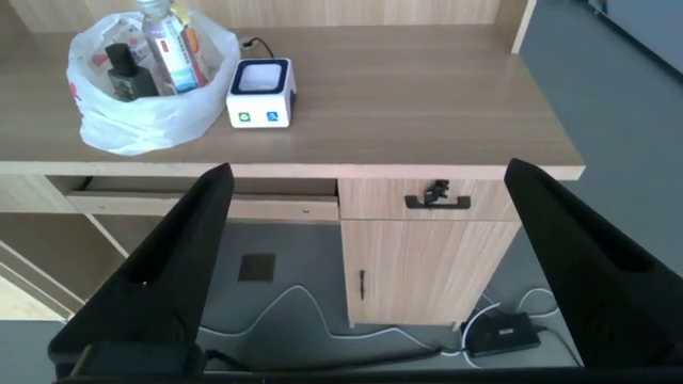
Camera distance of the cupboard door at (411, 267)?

29.0 inches.

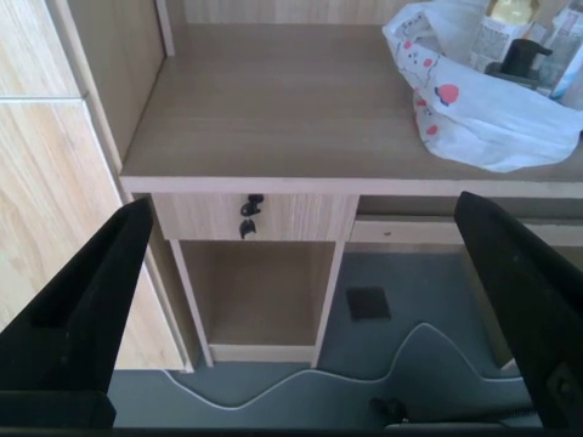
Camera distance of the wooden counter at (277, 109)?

24.6 inches.

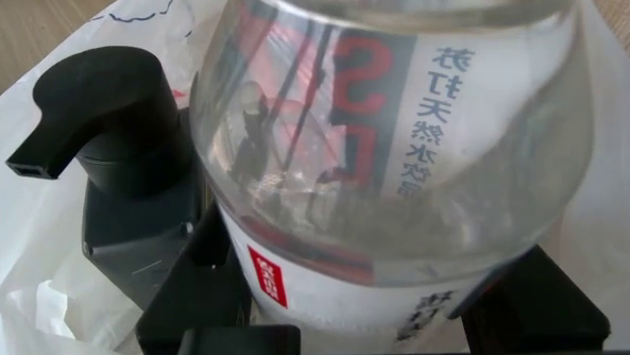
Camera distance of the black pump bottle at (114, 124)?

3.3 inches.

